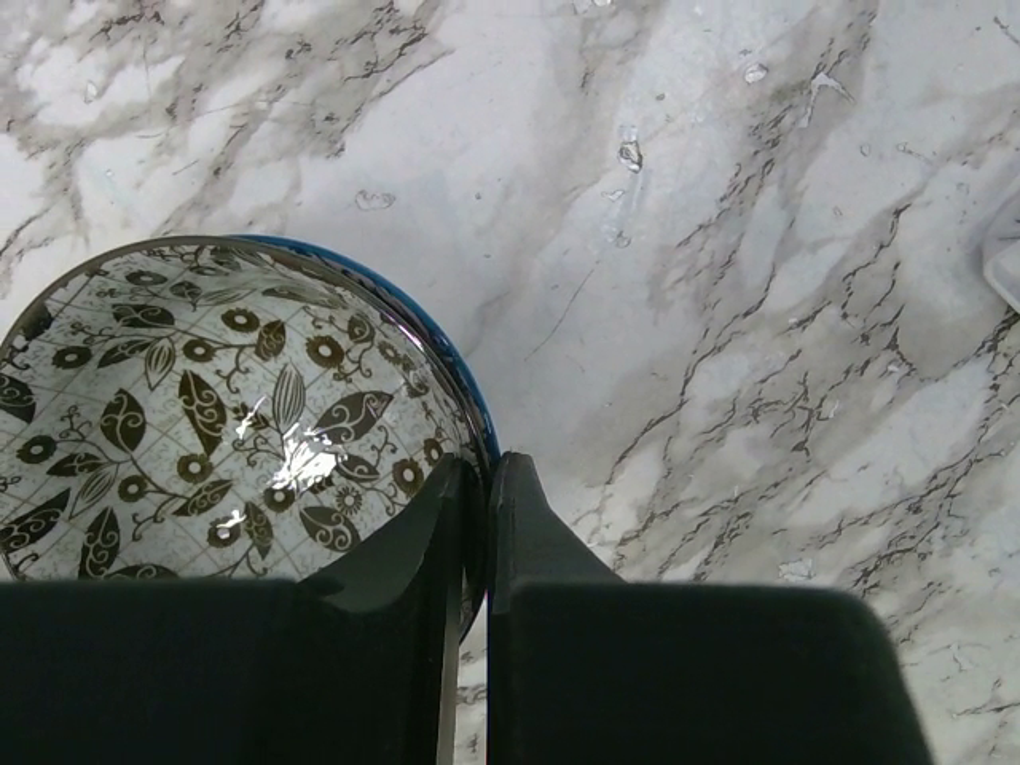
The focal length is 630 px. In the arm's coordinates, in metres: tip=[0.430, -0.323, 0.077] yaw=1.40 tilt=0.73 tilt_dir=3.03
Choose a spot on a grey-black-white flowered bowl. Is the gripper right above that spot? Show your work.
Grey-black-white flowered bowl: pixel (228, 405)
Going straight down, the gripper lands at: (501, 423)
Error right in the picture ~ -0.073 m
Error up in the picture ~ 0.012 m
Picture right, in the arm's axes = (cos(yaw), sin(yaw)) = (cos(1.40), sin(1.40)) = (0.170, 0.985)
Picture up, in the arm's axes = (-sin(yaw), cos(yaw)) = (-0.985, 0.170)
Move = error right * picture right + error up * picture up = -0.073 * (0.170, 0.985) + 0.012 * (-0.985, 0.170) = (-0.024, -0.070) m
Goal = tip + move = (0.430, -0.323) + (-0.024, -0.070) = (0.406, -0.393) m
Length of the move = sqrt((-0.024)**2 + (-0.070)**2) = 0.074 m
Lined up (within 0.02 m)? 0.074 >= 0.02, so no
